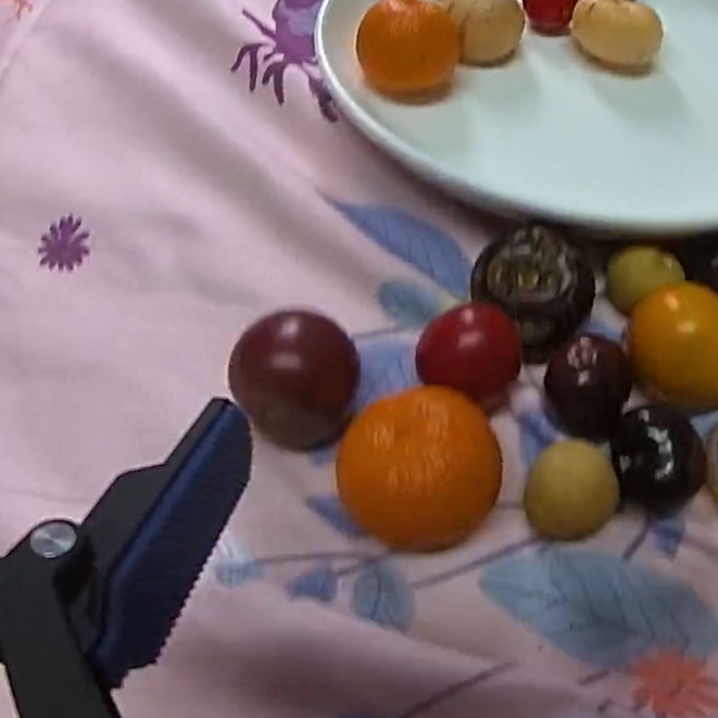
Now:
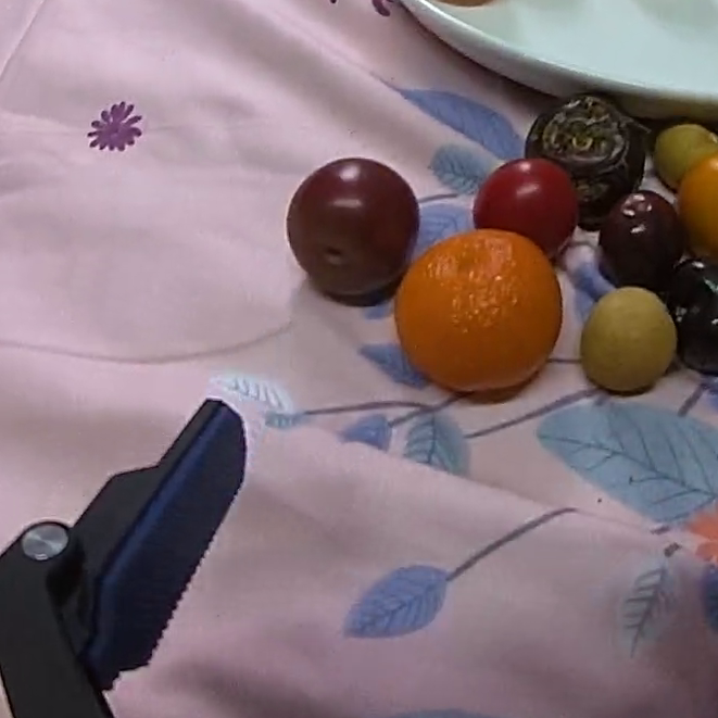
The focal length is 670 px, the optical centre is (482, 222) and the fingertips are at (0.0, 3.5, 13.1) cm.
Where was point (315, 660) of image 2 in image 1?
out of view
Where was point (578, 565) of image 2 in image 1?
[516, 715]
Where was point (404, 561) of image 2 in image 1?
[352, 709]
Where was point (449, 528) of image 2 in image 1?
[392, 681]
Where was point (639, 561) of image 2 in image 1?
[573, 714]
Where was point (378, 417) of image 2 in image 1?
[324, 568]
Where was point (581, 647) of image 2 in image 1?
out of view
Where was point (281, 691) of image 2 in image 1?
out of view
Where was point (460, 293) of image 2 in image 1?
[397, 464]
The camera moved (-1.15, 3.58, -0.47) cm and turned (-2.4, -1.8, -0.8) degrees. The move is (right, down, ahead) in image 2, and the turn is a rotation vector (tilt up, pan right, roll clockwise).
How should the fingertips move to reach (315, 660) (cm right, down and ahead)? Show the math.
Same point in image 1: out of view, so can't triangulate
Estimated depth: about 12.4 cm
Right of the camera: about -3.8 cm
Down from the camera: about 9.9 cm
From the fingertips = (right, down, depth) - fingertips = (-3.8, 9.9, 12.4) - (0.0, 3.5, 13.1) = (-3.8, 6.4, -0.7) cm
Between the fingers? no
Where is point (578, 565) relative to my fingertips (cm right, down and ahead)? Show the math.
Same point in image 1: (516, 715)
Lens distortion: too large to triangulate
Estimated depth: about 13.7 cm
Right of the camera: about 2.2 cm
Down from the camera: about 7.8 cm
From the fingertips = (right, down, depth) - fingertips = (2.2, 7.8, 13.7) - (0.0, 3.5, 13.1) = (2.2, 4.3, 0.6) cm
Between the fingers? no
